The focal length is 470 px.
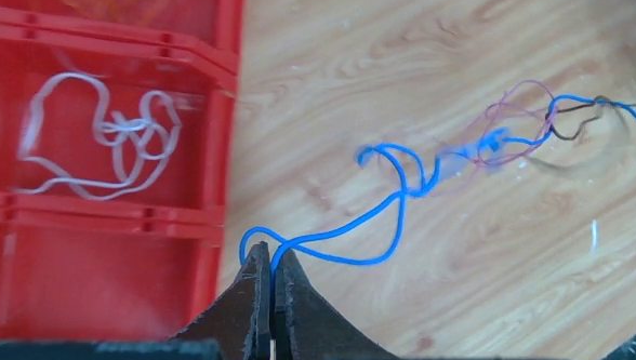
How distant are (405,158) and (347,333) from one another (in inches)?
14.83

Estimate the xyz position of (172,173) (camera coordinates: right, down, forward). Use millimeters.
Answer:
(-123, -5, 386)

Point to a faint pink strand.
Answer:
(554,110)

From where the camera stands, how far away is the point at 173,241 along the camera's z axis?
15.11 inches

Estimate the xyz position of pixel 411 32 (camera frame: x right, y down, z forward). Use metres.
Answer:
(0.087, -0.139, 0.459)

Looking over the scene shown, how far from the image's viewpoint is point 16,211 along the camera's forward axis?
289 mm

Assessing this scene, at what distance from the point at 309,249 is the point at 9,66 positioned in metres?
0.28

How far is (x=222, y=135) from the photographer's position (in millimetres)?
371

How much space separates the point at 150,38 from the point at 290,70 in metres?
0.14

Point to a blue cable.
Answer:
(394, 190)

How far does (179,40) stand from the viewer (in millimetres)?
324

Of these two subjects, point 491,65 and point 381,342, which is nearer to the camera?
point 381,342

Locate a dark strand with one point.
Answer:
(584, 124)

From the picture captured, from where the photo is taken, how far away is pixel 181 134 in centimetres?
39.0

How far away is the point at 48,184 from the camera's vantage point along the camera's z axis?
1.156ft

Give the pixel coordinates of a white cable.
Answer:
(102,136)

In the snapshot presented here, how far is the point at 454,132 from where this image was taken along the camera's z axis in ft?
1.52

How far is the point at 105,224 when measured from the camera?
302 mm

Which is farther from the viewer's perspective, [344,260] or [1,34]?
[344,260]

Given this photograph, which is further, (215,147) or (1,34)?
(215,147)

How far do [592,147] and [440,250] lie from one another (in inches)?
7.77
